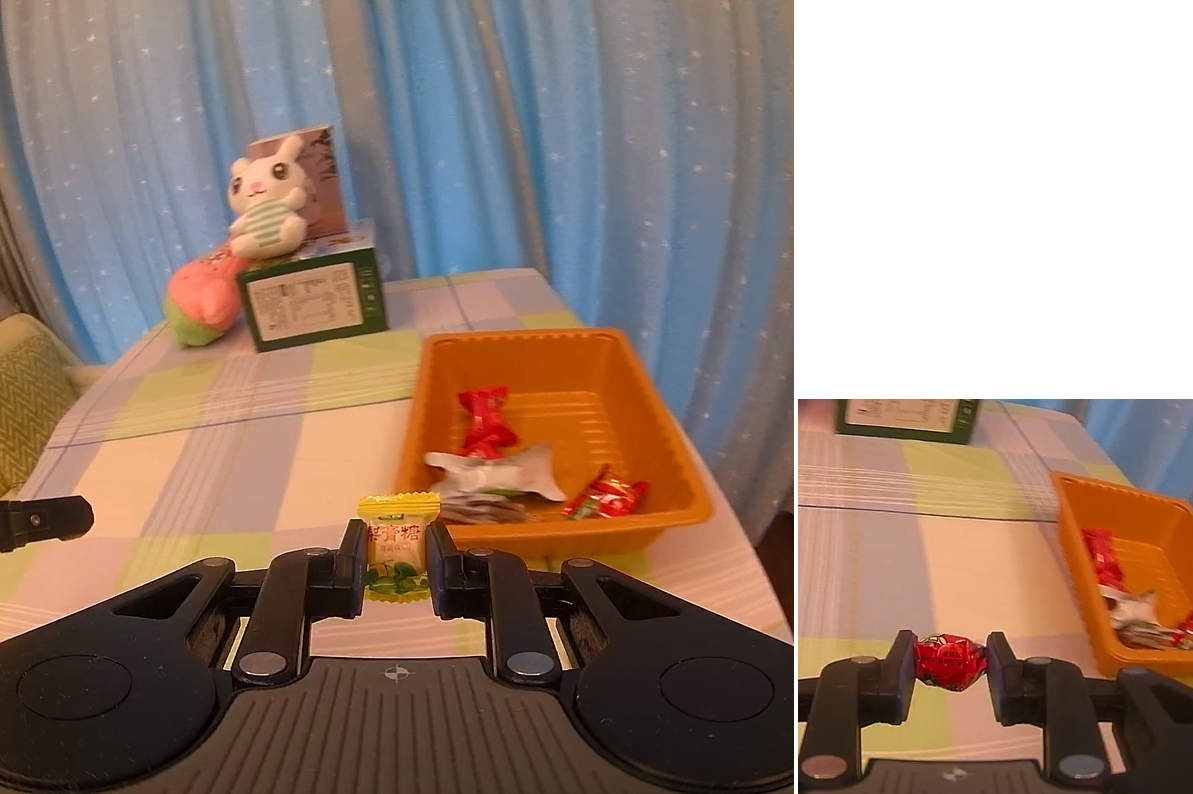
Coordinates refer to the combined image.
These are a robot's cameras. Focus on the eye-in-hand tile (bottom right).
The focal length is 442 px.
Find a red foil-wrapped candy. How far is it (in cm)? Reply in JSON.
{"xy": [948, 661], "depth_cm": 13.1}
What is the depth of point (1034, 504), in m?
0.568
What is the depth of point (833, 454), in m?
0.553
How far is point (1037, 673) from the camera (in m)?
0.104
